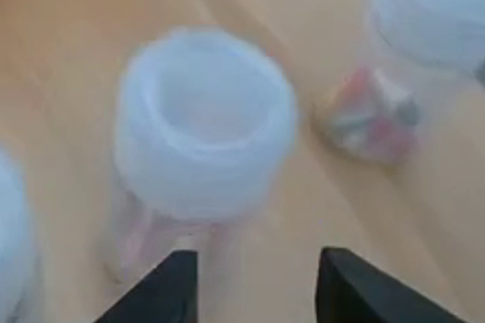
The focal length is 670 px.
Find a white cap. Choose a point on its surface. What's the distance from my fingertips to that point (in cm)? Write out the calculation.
Where the fingertips would meet: pixel (256, 283), depth ≈ 10.9 cm
White cap: pixel (203, 104), depth ≈ 12.3 cm
Forward = object depth - fingertip depth = 12.3 - 10.9 = 1.4 cm
Right of the fingertips ≈ -0.8 cm
Down from the fingertips ≈ -3.1 cm
Total distance = √(forward² + right² + down²) = √(1.4² + (-0.8)² + (-3.1)²) = 3.5 cm
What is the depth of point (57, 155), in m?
0.17
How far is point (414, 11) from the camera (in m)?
0.15
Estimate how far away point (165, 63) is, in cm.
12.0
